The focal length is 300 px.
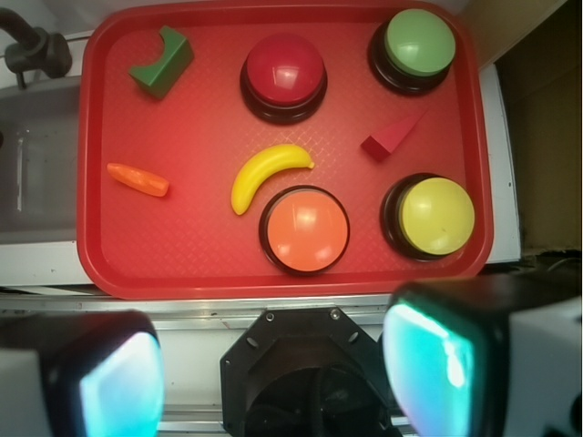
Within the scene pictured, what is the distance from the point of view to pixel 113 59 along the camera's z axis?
32.3cm

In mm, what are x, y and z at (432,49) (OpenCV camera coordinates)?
(153, -171, 282)

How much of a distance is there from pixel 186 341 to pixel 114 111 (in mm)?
258

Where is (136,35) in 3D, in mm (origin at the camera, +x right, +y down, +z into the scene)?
(-160, -212, 325)

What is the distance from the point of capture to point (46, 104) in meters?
0.324

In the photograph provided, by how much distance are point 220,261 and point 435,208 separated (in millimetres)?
212

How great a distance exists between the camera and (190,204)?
0.311 meters

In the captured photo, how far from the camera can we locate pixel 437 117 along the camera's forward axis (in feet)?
1.040

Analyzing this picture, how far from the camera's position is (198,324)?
300 millimetres

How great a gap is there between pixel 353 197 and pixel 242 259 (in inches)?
5.15

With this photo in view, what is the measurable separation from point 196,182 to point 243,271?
0.344 feet

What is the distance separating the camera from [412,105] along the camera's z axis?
0.318 meters

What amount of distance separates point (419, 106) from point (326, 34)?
13.1 cm

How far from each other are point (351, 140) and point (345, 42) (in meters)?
0.116

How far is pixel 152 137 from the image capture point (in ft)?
1.033

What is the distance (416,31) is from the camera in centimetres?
28.1

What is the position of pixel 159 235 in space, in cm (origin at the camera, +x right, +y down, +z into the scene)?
(-12.1, 1.3, 30.9)

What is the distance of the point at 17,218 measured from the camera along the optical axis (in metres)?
0.316
